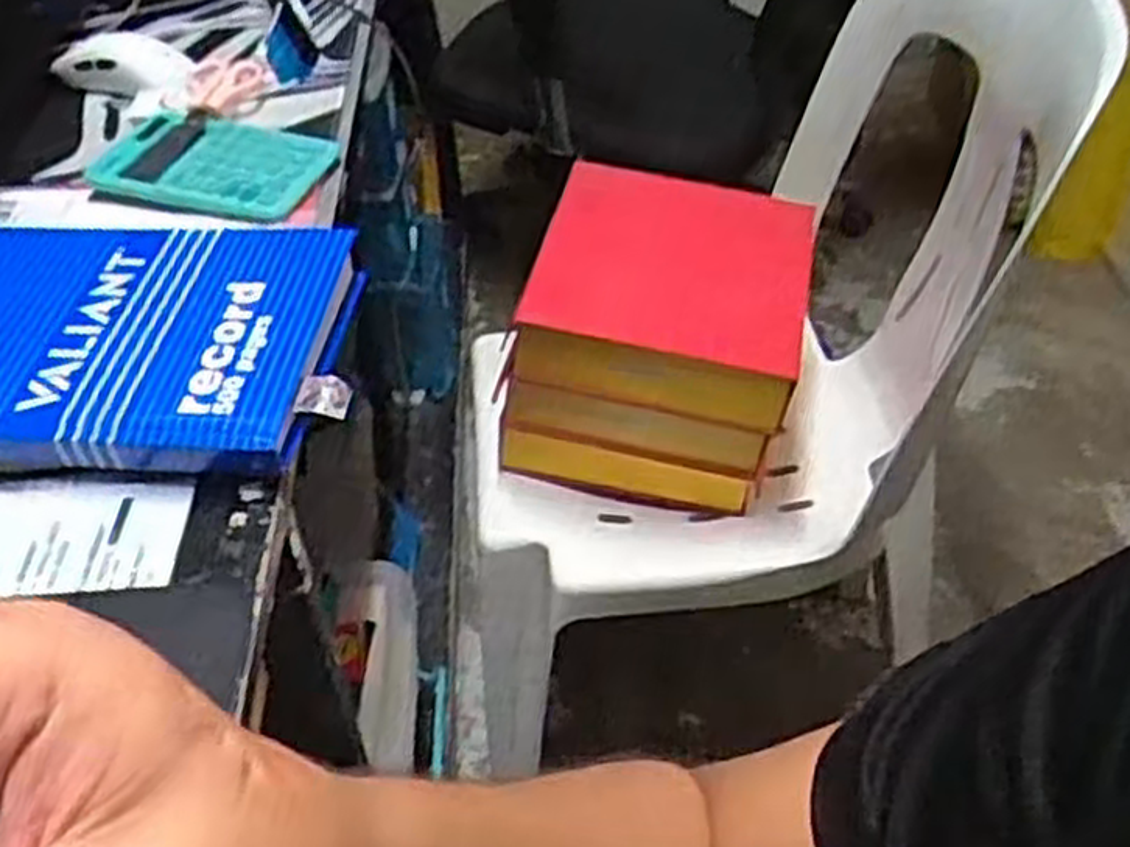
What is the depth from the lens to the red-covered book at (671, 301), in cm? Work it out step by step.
Edge pixels: (520, 295), (802, 357)
True span across the view ≈ 23.1 cm
Span in pixels = √((802 - 520)² + (357 - 295)²) = 289 px
Focal length ≈ 1180 px
Depth = focal length × true span / span in pixels = 1180 × 23.1 / 289 = 94.3 cm
